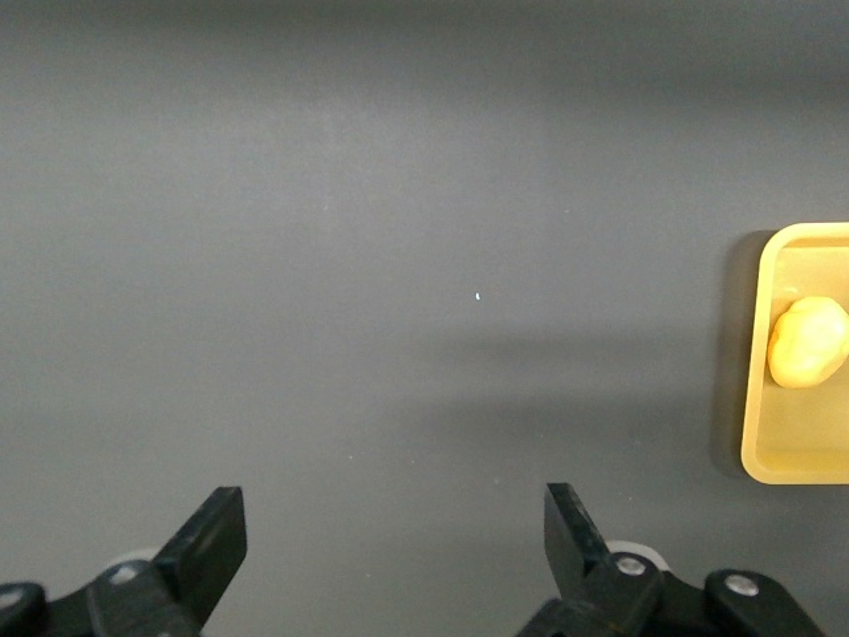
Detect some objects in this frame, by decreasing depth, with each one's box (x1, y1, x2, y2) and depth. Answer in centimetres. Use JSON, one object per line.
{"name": "yellow plastic tray", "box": [742, 223, 849, 484], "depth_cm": 53.7}
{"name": "yellow lemon", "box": [768, 297, 849, 389], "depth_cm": 47.5}

